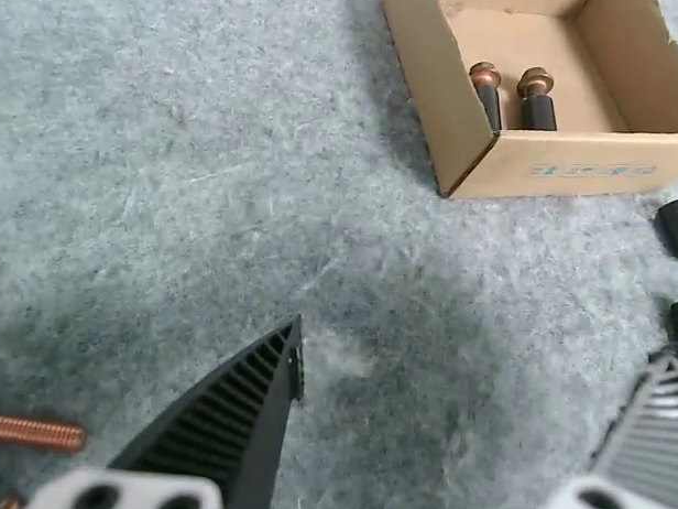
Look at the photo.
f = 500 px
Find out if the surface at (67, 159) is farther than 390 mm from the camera No.
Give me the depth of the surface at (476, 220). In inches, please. Approximately 10.2 in.
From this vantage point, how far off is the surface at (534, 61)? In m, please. Approximately 0.328 m.
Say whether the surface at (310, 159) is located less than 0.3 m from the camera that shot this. Yes.
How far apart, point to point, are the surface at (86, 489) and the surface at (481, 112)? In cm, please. Approximately 20.6 cm.
